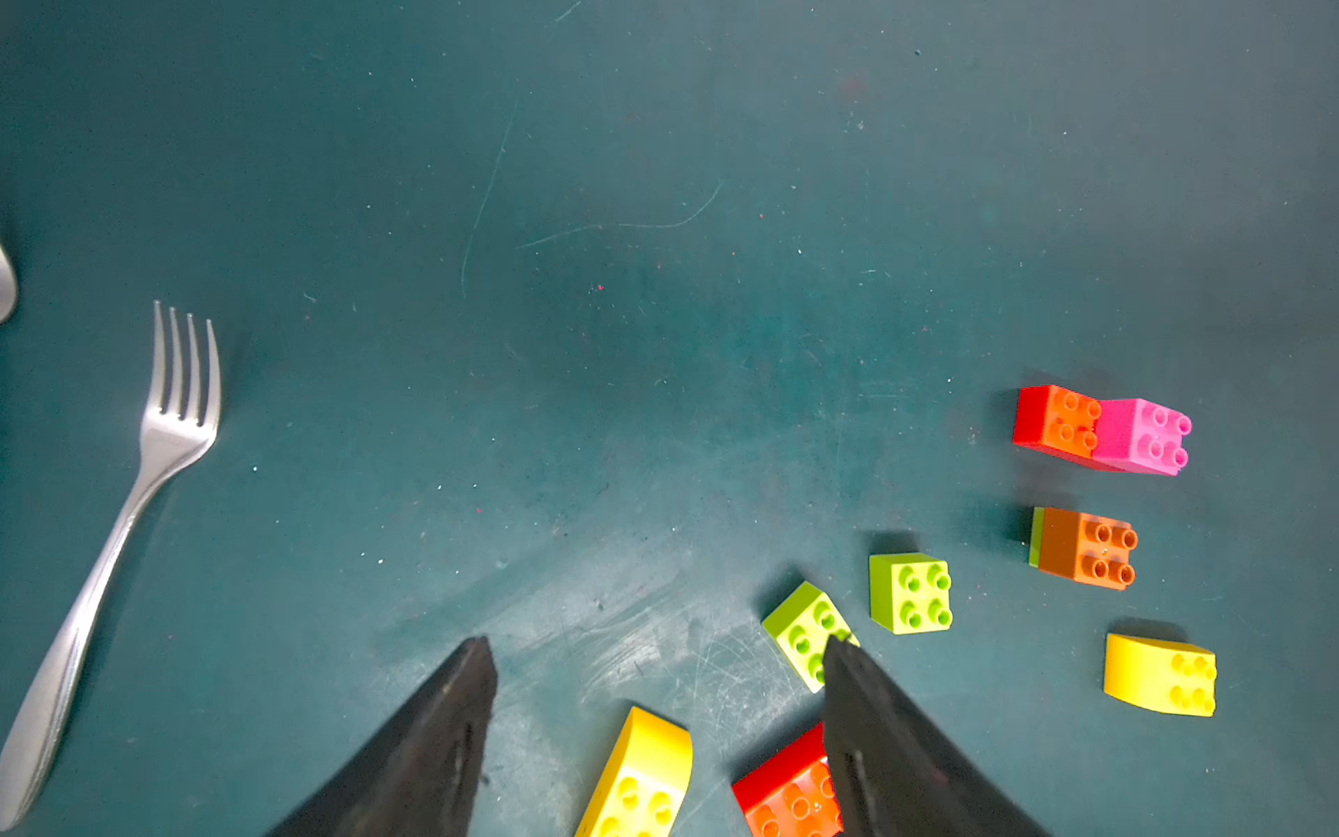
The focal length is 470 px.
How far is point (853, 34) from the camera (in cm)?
26.3
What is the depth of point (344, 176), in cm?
21.3
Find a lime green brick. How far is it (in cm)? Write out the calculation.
Location: (806, 620)
Edges: (785, 656), (840, 615)
Span in the image = sqrt((840 - 785)**2 + (656 - 615)**2) = 69 px
True span ~ 3.2 cm
Depth = focal length * true span / span in the image = 470 * 3.2 / 69 = 21.8 cm
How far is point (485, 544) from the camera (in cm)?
21.4
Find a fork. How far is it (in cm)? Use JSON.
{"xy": [178, 434], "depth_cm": 19.1}
